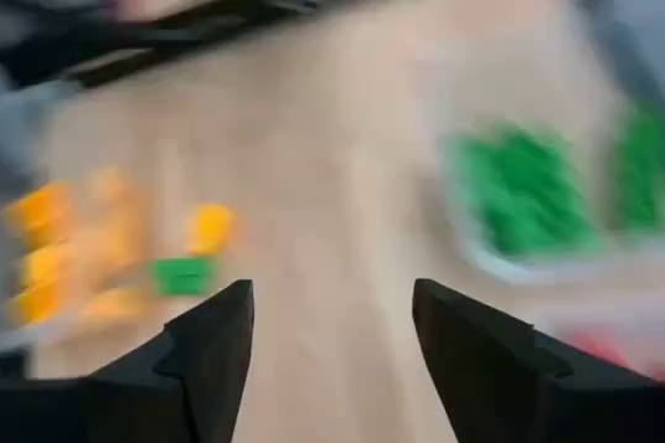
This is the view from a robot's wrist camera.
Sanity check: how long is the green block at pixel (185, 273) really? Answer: about 67 millimetres
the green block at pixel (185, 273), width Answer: about 40 millimetres
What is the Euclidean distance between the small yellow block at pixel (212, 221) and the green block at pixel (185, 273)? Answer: about 66 millimetres
